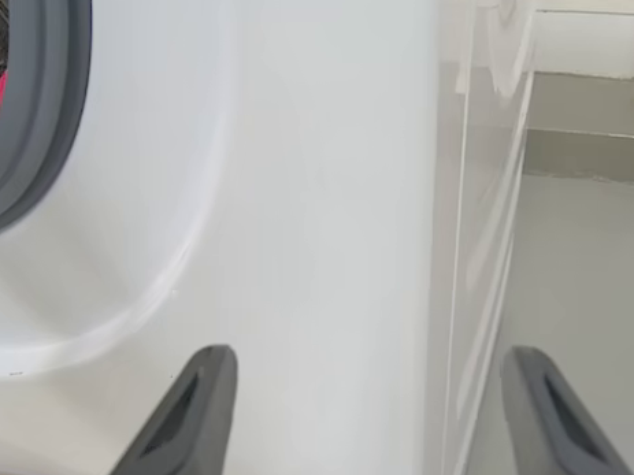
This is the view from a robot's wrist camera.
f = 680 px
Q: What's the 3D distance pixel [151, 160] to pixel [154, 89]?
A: Just about 0.030 m.
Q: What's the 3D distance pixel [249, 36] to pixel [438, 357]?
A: Just about 0.141 m.
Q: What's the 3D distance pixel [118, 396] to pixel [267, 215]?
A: Just about 0.149 m.
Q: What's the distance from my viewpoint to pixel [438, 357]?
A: Estimated at 0.263 m.
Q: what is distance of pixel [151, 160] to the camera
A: I'd estimate 0.261 m.
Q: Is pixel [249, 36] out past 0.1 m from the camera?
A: Yes
